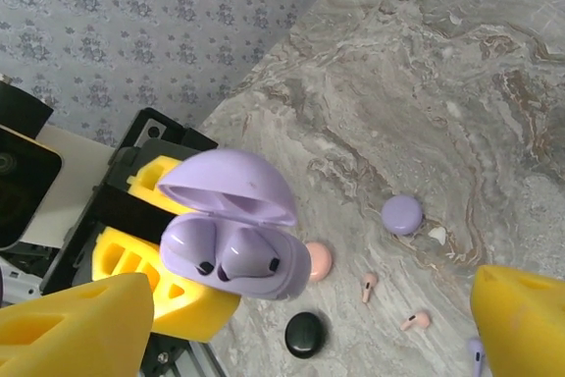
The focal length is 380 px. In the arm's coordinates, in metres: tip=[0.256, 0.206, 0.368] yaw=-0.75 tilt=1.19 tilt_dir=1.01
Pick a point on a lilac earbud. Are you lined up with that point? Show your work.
Lilac earbud: at (475, 355)
Where the gripper would land if it went straight down: below the picture
Offset right in the picture ≈ 0.001 m
Offset up in the picture ≈ 0.042 m
Picture right, in the arm's axes = (cos(yaw), sin(yaw)) = (cos(-0.75), sin(-0.75)) = (0.732, -0.682)
Picture up, in the arm's axes = (-sin(yaw), cos(yaw)) = (0.682, 0.732)
Move = offset right × picture right + offset up × picture up = 0.001 × (0.732, -0.682) + 0.042 × (0.682, 0.732) = (0.029, 0.030) m
Goal = tip + move = (0.256, 0.206) + (0.029, 0.030) = (0.285, 0.236) m
Length of the move = √(0.029² + 0.030²) = 0.042 m
Lined up (within 0.02 m)? 0.042 ≥ 0.02, so no
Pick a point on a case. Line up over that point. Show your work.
Case: at (285, 274)
Where the gripper would land if it went straight down: below the picture
Offset right in the picture ≈ -0.015 m
Offset up in the picture ≈ 0.010 m
Picture right, in the arm's axes = (cos(yaw), sin(yaw)) = (cos(-0.75), sin(-0.75)) = (0.732, -0.682)
Picture up, in the arm's axes = (-sin(yaw), cos(yaw)) = (0.682, 0.732)
Move = offset right × picture right + offset up × picture up = -0.015 × (0.732, -0.682) + 0.010 × (0.682, 0.732) = (-0.004, 0.018) m
Goal = tip + move = (0.256, 0.206) + (-0.004, 0.018) = (0.252, 0.224) m
Length of the move = √((-0.004)² + 0.018²) = 0.018 m
Lined up before the move (within 0.02 m)? 0.018 < 0.02, so yes
